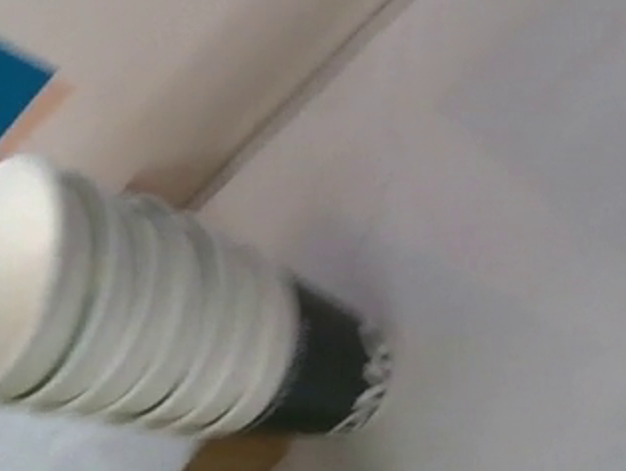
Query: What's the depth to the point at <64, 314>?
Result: Approximately 25.7 centimeters.
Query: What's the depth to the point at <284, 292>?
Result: Approximately 34.5 centimeters.
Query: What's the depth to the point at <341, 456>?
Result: Approximately 41.4 centimeters.
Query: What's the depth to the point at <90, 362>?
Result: Approximately 27.3 centimeters.
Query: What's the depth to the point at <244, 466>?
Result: Approximately 43.0 centimeters.
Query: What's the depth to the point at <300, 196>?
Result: Approximately 49.8 centimeters.
